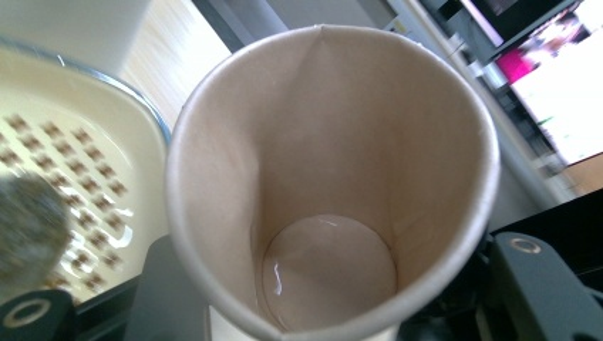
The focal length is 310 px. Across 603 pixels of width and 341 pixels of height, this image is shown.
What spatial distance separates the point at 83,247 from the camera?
0.138m

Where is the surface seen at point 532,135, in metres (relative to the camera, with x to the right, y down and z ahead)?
(1.133, -0.169, 1.500)

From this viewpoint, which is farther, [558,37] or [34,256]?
[558,37]

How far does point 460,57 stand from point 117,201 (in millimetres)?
1692

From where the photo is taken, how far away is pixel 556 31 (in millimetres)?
1338

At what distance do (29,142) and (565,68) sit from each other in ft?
6.006

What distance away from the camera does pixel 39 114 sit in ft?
0.500

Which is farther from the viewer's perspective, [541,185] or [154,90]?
[541,185]

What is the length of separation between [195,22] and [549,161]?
1726 millimetres

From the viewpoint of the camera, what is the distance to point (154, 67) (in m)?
0.355

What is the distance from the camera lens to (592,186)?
4.784 feet

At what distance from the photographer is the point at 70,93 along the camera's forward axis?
6.11 inches

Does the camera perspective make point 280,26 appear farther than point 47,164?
Yes

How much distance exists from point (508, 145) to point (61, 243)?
5.287 ft

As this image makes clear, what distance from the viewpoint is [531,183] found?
4.496ft

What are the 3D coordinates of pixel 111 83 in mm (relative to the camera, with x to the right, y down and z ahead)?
(-98, -45, 159)

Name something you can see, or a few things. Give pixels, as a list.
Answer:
- brown paper cup (326, 178)

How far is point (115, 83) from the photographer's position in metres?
0.160
